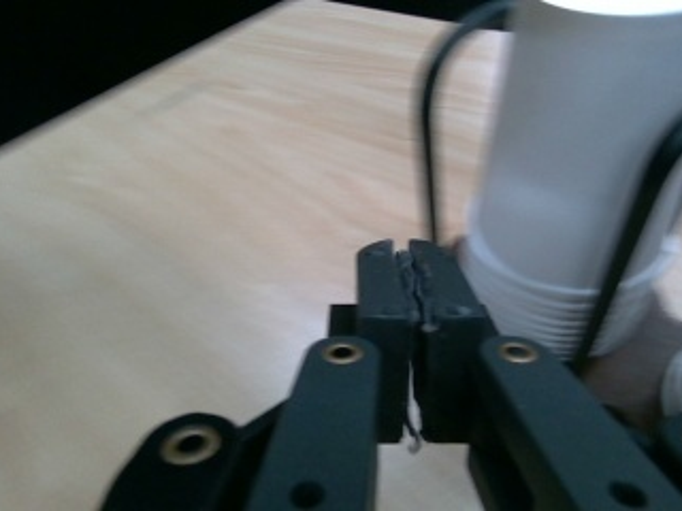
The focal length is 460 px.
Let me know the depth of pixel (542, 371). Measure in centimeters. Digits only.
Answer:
6.4
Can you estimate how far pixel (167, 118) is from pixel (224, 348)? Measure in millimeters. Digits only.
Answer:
258
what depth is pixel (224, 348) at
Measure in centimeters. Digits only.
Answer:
23.5
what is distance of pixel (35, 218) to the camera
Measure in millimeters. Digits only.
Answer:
336
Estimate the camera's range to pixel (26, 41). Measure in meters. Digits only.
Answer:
0.581
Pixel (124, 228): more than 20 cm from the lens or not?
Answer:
yes
